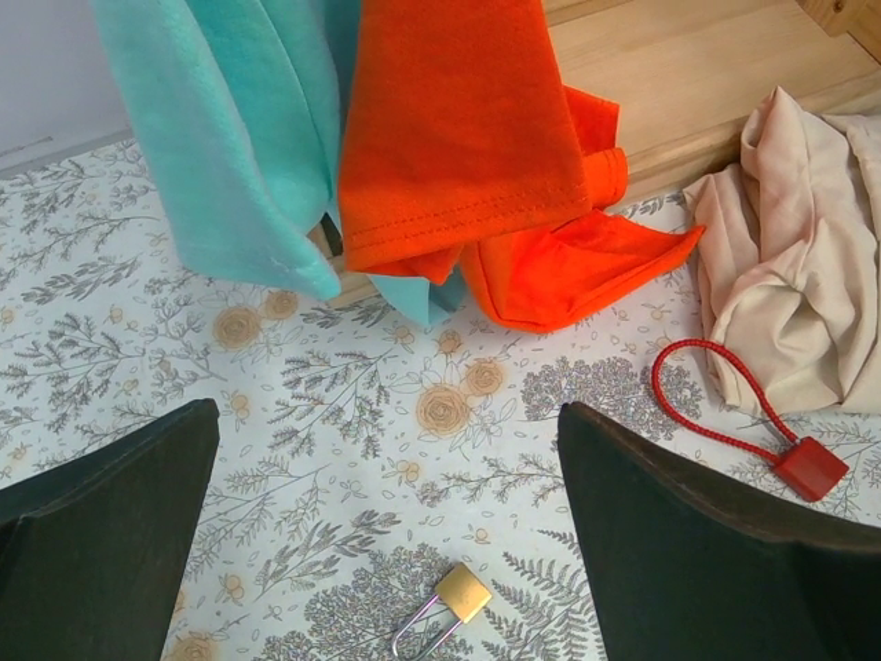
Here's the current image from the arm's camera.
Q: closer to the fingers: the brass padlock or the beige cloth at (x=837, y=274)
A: the brass padlock
